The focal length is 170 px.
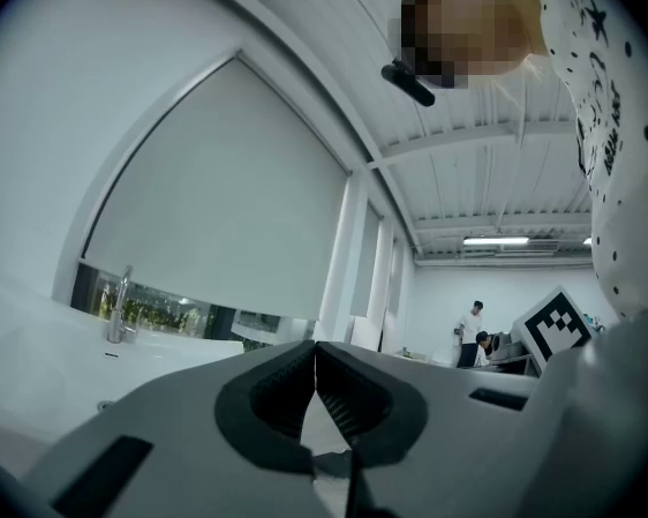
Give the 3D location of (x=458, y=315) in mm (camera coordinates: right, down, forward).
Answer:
(2893, 1214, 3192)

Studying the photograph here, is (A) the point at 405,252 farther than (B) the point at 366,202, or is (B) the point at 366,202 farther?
(A) the point at 405,252

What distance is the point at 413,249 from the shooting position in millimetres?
3785

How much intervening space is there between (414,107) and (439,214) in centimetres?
194.3

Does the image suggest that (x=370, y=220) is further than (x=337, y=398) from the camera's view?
Yes

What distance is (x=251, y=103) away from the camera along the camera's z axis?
0.874 m

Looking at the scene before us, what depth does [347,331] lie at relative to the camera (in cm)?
220.6

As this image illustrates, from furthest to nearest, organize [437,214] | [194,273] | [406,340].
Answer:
1. [406,340]
2. [437,214]
3. [194,273]

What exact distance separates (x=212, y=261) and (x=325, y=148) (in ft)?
4.651

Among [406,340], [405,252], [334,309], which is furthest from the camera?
[406,340]

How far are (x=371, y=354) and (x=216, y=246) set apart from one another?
0.921 metres

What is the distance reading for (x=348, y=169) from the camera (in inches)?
70.67

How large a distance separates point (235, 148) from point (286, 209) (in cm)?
50.7

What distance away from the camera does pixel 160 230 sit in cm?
58.5

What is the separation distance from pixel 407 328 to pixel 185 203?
4200 millimetres

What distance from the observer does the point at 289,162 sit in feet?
3.836

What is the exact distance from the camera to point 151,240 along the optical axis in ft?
1.823

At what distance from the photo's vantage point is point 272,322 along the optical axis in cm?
167.8

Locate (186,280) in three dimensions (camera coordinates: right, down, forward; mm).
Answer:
(-644, 106, 682)

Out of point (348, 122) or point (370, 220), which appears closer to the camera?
point (348, 122)

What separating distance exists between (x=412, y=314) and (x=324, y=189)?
347.5 centimetres

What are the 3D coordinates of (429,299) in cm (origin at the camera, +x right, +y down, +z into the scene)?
(237.2, 90.7, 359.2)

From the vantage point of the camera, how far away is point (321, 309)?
1.473m
